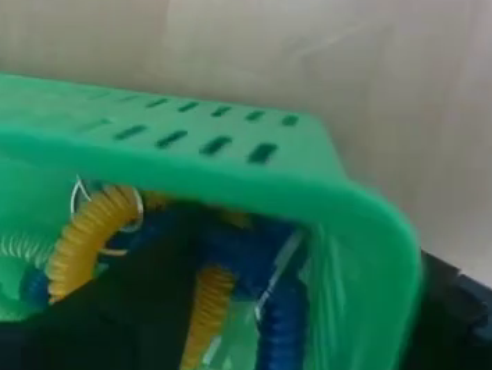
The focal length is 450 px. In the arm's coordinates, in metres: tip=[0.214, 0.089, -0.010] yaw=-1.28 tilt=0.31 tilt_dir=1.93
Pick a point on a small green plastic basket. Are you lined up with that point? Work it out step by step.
Small green plastic basket: at (192, 166)
Spot straight below the gripper: (266, 234)
Error right in the image ~ 0.002 m
Error up in the image ~ 0.037 m
Image right, in the arm's axes = (cos(yaw), sin(yaw)) = (cos(-1.28), sin(-1.28)) = (0.287, -0.958)
Image up, in the arm's axes = (-sin(yaw), cos(yaw)) = (0.958, 0.287)
Move = error right * image right + error up * image up = 0.002 * (0.287, -0.958) + 0.037 * (0.958, 0.287) = (0.036, 0.009) m
Goal = tip + move = (0.214, 0.089) + (0.036, 0.009) = (0.250, 0.098) m
Length of the move = sqrt(0.036**2 + 0.009**2) = 0.037 m
Lined up (within 0.02 m)? 0.037 >= 0.02, so no
